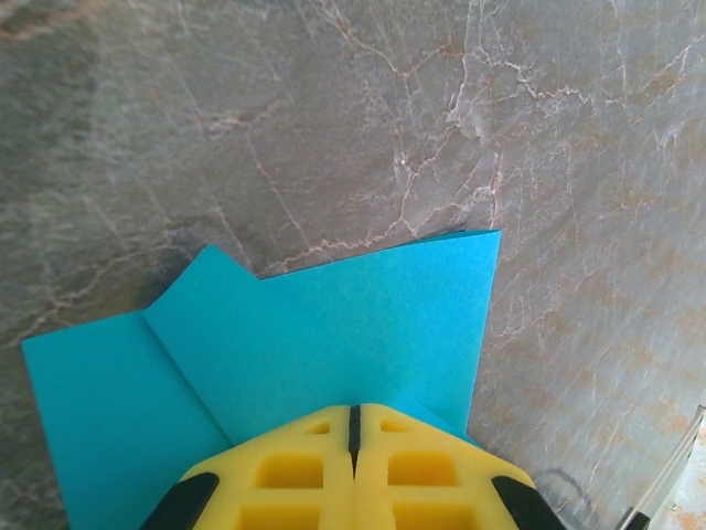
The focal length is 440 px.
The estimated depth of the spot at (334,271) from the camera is 79 mm.
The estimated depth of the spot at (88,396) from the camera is 57 mm.
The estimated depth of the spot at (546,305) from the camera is 145 mm.
